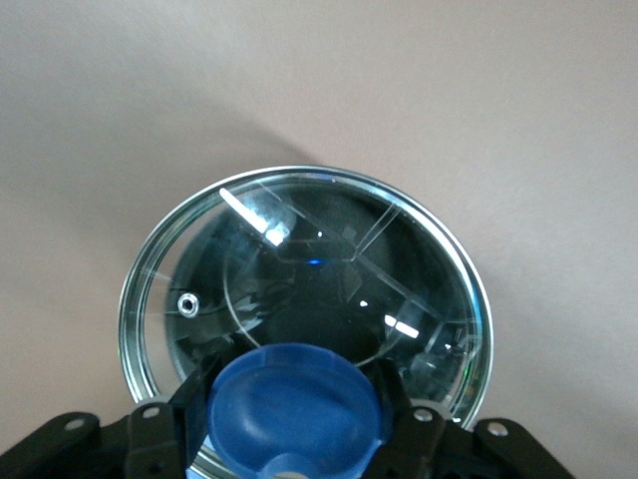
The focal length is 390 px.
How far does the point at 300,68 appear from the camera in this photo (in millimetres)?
263

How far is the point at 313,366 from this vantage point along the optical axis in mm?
129

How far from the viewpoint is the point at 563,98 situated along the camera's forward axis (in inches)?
10.26

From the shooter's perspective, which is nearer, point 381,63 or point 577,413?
point 381,63

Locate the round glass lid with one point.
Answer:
(298, 269)

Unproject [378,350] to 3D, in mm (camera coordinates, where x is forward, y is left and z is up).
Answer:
(214, -31, -59)

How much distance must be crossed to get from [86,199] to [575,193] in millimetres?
360

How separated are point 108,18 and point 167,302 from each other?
20.6 cm

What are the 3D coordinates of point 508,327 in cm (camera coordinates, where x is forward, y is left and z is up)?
(29.9, -14.5, -6.5)

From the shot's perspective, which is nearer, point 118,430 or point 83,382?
point 118,430

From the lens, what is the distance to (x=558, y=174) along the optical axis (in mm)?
272

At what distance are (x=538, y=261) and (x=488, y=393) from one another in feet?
0.377

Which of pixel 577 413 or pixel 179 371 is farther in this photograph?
pixel 577 413

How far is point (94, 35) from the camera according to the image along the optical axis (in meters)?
0.263

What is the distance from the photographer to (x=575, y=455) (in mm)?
323

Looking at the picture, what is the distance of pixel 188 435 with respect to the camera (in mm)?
123

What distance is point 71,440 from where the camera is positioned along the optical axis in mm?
97

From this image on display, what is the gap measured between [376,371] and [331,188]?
0.280ft
